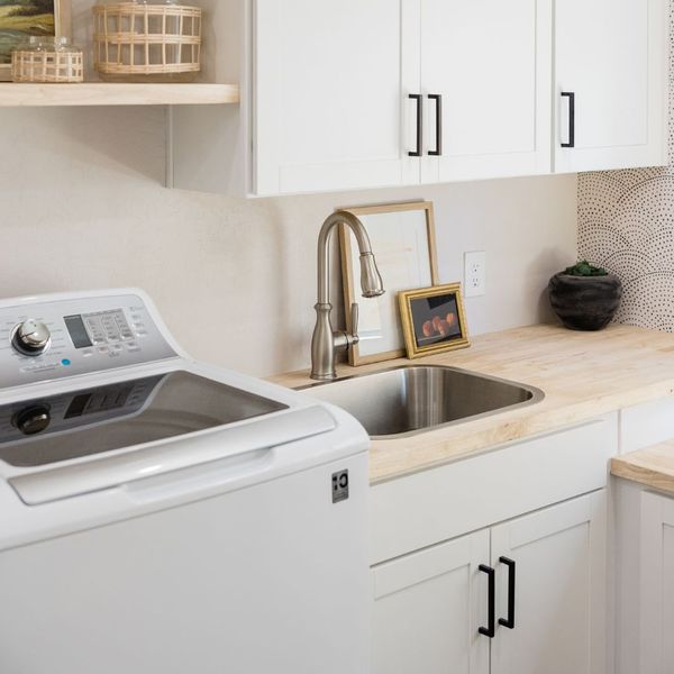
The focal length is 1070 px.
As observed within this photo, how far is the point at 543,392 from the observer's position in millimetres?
2314

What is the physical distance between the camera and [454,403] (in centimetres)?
252

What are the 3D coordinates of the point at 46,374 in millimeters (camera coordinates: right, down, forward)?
(-497, 64, 1841)

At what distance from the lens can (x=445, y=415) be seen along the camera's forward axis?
8.33 feet

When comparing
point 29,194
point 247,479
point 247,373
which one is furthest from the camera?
point 247,373

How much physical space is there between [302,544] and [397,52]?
106 centimetres

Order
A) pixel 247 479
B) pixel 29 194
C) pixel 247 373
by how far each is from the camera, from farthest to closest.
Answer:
1. pixel 247 373
2. pixel 29 194
3. pixel 247 479

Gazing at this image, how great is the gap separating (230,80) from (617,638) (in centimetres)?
150

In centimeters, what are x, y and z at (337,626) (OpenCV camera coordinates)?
(0, 45, 169)

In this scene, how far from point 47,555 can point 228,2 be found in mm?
1102

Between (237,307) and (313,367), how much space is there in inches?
8.7

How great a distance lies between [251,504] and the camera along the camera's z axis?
153 cm

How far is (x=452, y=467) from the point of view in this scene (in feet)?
6.68

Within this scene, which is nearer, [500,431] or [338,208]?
[500,431]

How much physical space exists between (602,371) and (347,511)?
1.06 m

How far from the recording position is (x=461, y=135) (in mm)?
2305

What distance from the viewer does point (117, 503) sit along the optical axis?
140 centimetres

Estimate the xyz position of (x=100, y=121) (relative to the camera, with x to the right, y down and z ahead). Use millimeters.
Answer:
(-463, -421, 2104)

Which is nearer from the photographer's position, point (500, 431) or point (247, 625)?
point (247, 625)

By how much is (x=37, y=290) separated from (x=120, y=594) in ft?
2.72

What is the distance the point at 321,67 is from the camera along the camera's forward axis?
2.05 meters

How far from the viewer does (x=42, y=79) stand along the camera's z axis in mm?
1736

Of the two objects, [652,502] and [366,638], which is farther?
[652,502]
